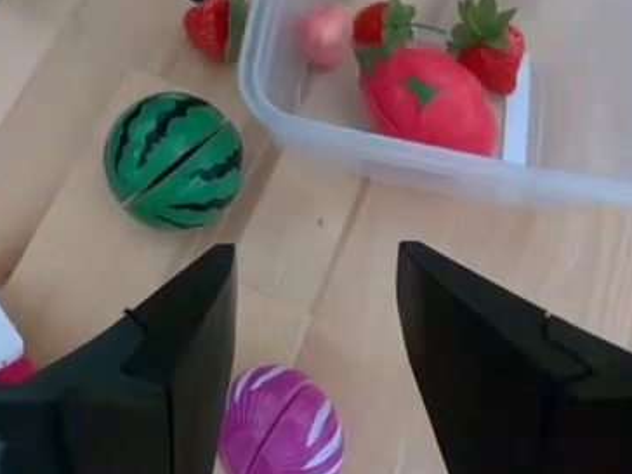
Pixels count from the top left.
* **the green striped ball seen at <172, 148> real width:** 5.8 centimetres
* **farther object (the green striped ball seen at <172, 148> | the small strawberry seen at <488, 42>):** the small strawberry
